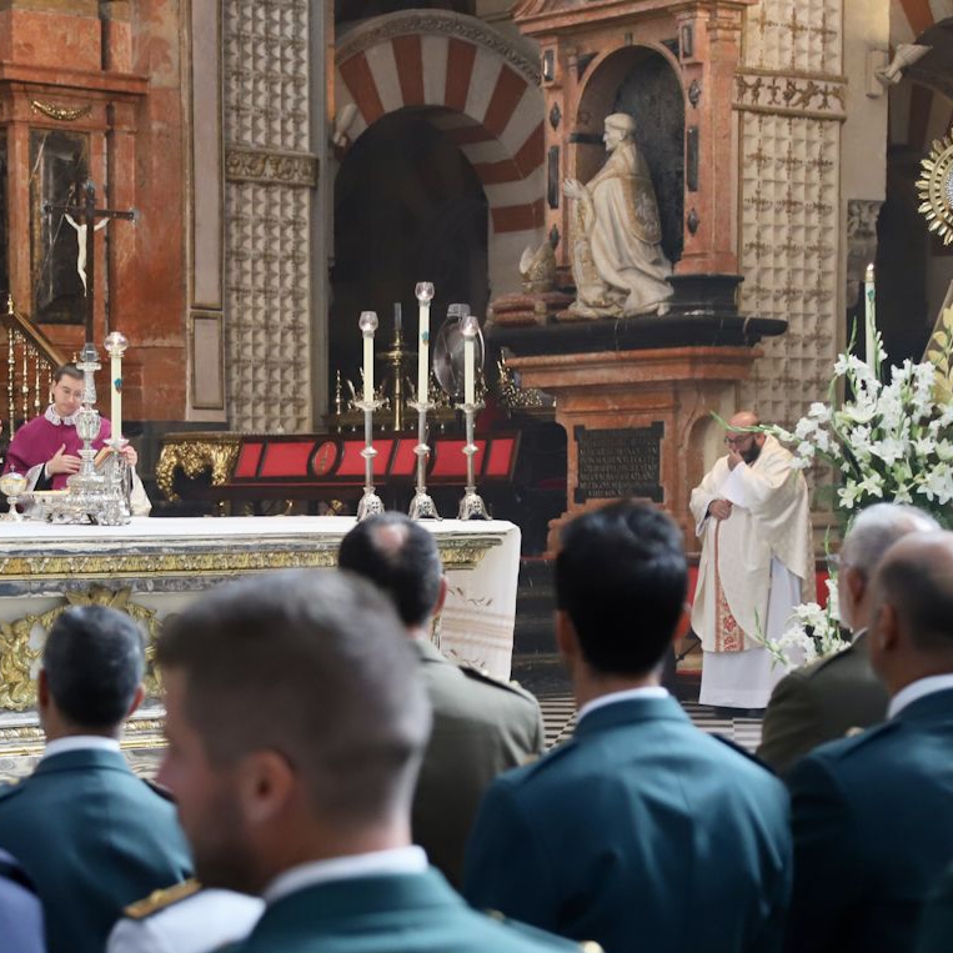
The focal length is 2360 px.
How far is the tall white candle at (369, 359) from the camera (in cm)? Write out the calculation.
Endpoints: (368, 310), (370, 410)
Physical size ≈ 38.0 cm
Size in pixels = √((370 - 368)² + (410 - 310)²) = 100 px
Depth = focal length · physical size / size in pixels = 2360 · 38.0 / 100 = 896.8 cm
